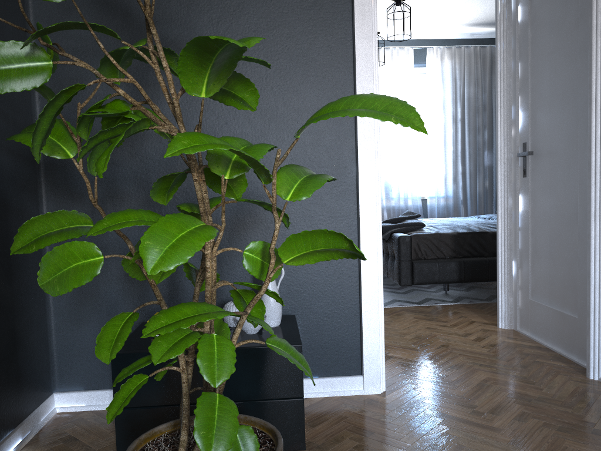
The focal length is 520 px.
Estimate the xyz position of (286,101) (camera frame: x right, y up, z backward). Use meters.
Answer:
(-0.06, 0.57, -2.26)

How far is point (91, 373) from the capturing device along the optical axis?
90.1 inches

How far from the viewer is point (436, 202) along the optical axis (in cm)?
693

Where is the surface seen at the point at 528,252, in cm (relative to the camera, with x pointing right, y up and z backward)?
(137, -11, -314)

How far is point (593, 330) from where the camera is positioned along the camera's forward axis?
7.92 ft

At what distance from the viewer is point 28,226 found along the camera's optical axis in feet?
4.37

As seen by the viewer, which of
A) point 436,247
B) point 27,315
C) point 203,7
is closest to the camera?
point 27,315

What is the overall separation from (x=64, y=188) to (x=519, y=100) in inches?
102

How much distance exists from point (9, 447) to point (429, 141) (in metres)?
6.07

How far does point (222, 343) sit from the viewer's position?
1138mm

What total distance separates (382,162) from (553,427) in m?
5.16

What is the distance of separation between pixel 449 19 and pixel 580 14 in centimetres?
422

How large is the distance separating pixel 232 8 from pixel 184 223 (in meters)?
1.49

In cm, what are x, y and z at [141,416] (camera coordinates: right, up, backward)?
(-55, -63, -178)

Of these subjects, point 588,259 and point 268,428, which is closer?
point 268,428

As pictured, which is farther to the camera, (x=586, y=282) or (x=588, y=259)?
(x=586, y=282)

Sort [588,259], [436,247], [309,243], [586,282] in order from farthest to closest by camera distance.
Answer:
[436,247] → [586,282] → [588,259] → [309,243]

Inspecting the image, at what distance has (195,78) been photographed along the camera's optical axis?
116 centimetres

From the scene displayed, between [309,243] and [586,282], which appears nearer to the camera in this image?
[309,243]

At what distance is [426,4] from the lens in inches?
231

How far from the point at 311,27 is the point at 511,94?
5.26 feet

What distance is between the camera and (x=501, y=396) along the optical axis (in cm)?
226

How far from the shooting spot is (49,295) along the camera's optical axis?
7.38ft
